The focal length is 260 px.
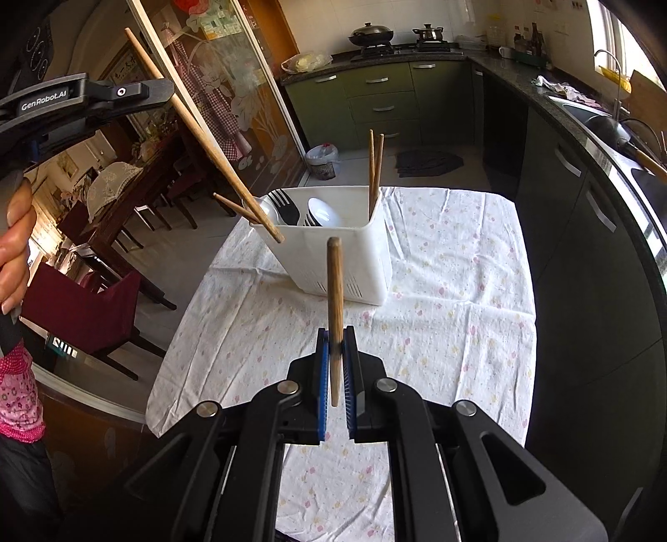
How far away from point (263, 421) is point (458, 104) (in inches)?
76.49

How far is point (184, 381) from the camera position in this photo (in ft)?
1.221

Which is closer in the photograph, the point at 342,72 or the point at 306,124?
the point at 342,72

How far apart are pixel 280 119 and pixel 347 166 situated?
0.653 metres

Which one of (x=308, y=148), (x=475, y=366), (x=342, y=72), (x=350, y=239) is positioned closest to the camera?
(x=350, y=239)

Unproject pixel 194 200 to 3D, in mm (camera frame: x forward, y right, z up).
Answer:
(2475, -1510, 833)

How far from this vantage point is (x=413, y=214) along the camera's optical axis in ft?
1.429

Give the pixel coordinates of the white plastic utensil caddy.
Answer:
[342, 259]

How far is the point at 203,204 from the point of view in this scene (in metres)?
2.330

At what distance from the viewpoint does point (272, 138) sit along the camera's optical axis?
58.62 inches

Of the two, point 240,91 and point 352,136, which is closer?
point 240,91

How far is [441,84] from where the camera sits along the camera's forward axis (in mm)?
1218

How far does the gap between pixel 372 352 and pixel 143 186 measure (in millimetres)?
2019

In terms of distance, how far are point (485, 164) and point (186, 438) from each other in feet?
5.911

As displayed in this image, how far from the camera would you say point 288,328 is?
378 mm

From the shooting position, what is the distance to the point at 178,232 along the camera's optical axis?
7.236 feet

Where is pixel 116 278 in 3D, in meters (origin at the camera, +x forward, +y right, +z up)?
(1.645, -1.849, -0.027)

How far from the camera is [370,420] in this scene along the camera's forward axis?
71mm
